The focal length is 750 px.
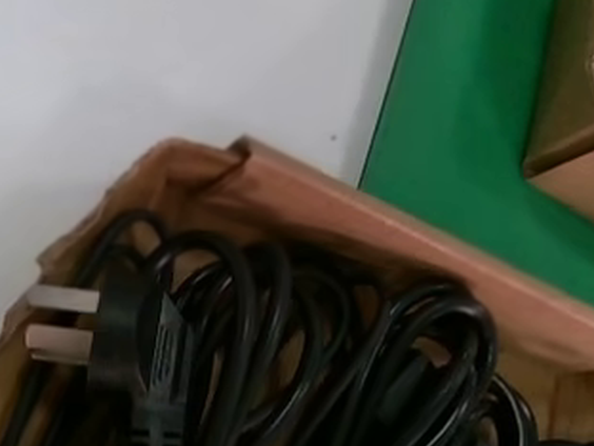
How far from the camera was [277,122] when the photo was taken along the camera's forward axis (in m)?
0.304

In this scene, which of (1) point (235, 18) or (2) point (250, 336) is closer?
(2) point (250, 336)

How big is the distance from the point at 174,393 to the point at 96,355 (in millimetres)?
24

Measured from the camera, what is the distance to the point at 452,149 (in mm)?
331

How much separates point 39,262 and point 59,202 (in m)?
0.025

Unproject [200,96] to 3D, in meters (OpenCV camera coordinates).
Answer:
(-0.038, -0.049, 0.292)

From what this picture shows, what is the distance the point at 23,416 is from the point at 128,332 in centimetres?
4.6

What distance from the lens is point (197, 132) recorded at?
0.286 m

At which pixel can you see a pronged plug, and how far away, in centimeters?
(107, 336), 19.3 centimeters

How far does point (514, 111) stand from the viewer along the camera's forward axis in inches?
13.95

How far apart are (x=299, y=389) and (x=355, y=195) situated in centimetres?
6.4

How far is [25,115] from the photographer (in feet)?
0.837

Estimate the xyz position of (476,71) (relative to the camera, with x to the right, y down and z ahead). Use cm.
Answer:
(8.0, -6.8, 35.1)

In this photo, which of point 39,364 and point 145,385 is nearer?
point 145,385

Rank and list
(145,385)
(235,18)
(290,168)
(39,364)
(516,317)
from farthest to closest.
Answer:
(235,18)
(516,317)
(290,168)
(39,364)
(145,385)

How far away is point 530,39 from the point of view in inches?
14.67

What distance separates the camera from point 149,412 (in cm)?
19.3

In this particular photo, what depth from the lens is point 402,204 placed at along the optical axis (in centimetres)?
31.1
